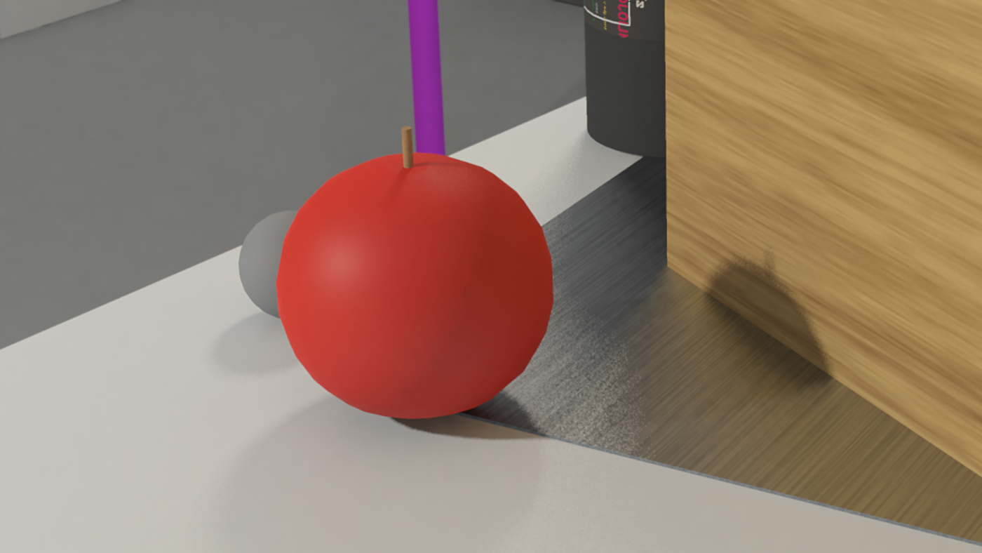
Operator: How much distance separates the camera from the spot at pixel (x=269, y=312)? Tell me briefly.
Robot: The spot at pixel (x=269, y=312) sits about 64.1 cm away.
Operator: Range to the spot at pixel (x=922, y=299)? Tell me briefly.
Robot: I'd estimate 55.6 cm.
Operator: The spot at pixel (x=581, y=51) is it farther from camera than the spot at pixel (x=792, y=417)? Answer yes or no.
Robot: Yes.
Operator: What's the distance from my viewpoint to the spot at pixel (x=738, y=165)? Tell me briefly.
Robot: The depth is 62.1 cm.
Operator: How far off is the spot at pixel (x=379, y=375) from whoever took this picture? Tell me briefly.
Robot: The spot at pixel (x=379, y=375) sits about 55.9 cm away.
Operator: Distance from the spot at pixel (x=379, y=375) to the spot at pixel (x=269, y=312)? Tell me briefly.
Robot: ~9.0 cm
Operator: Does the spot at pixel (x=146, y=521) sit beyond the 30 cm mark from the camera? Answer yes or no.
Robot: Yes.
